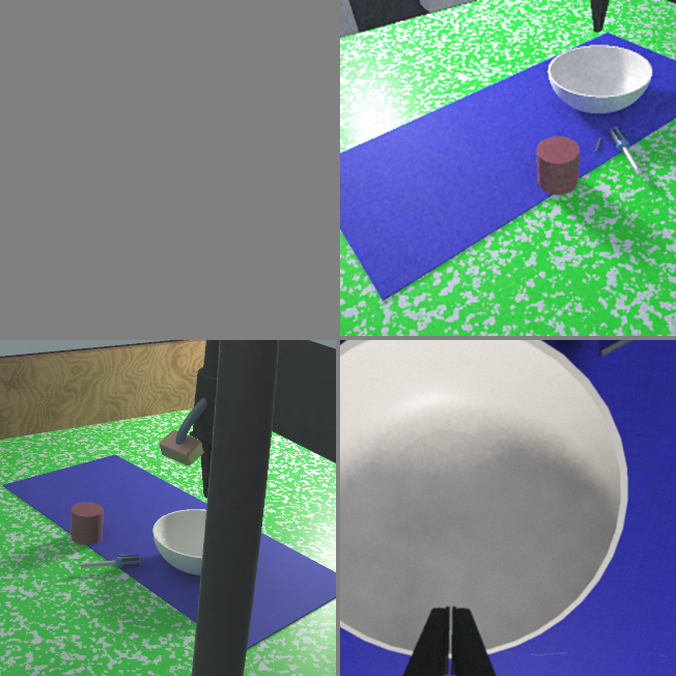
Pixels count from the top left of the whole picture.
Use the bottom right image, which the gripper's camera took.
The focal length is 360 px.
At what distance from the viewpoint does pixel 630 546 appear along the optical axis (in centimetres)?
25.0

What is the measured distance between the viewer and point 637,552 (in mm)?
252

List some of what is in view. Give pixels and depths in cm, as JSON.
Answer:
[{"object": "bowl", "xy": [444, 481], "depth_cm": 21.1}]

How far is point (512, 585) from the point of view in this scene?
8.51 inches

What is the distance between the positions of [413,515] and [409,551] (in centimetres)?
2.3

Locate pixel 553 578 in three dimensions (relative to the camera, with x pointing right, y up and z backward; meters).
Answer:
(0.025, -0.039, -0.205)

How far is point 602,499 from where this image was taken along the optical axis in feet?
0.607

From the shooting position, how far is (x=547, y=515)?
0.701 ft

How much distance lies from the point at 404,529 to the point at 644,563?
0.160 m

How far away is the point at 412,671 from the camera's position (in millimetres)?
78

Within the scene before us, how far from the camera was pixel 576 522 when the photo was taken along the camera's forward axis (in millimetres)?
201

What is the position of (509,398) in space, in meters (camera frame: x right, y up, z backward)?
(0.000, 0.054, -0.189)

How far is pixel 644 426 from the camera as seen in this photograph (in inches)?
8.77
